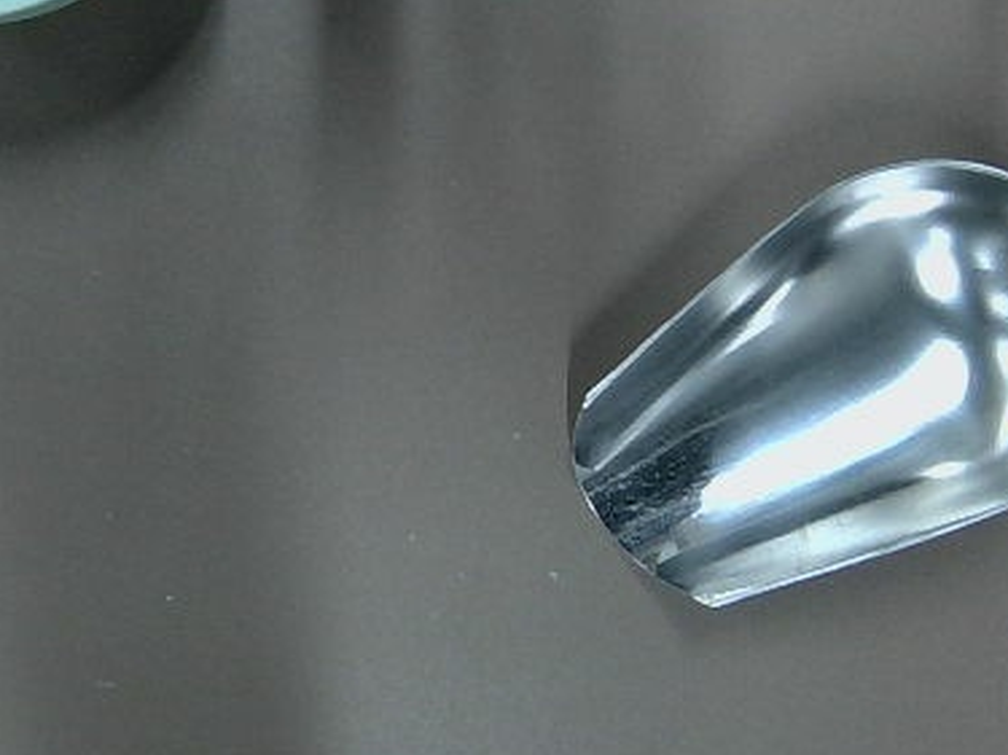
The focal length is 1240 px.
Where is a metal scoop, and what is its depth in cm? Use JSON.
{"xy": [907, 361], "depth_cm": 34.3}
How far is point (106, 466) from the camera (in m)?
0.373
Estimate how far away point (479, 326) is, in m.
0.371
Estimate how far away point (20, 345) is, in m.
0.374
